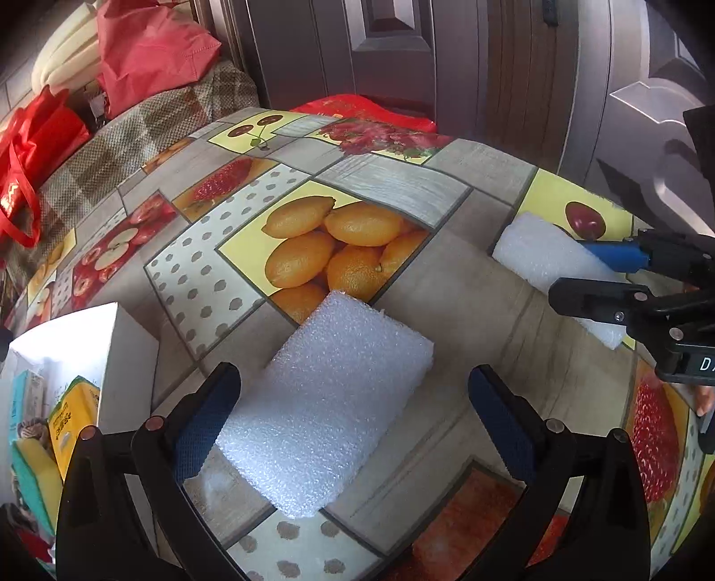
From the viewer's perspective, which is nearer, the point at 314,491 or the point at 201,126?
the point at 314,491

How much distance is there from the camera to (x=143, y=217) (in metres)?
0.24

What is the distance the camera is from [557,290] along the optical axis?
4.09 inches

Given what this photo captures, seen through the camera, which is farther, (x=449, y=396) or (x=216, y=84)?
(x=216, y=84)

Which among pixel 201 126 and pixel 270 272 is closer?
pixel 270 272

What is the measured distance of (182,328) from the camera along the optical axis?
14.7 centimetres

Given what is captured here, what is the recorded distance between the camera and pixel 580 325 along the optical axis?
114 millimetres

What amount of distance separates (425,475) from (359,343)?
62 millimetres

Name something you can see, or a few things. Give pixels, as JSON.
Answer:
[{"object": "white box", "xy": [112, 340]}]

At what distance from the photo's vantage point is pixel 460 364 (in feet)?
0.38

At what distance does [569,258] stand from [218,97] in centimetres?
64.3

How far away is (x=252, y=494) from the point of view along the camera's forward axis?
0.09m

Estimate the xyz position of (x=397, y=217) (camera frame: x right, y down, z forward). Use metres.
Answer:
(0.029, -0.050, 0.176)

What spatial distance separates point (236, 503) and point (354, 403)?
74 millimetres

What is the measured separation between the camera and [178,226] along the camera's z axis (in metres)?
0.21

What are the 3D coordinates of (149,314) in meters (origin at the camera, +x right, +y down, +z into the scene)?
(-0.144, 0.015, 0.156)

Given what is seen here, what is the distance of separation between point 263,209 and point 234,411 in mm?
159

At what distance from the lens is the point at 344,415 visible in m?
0.09
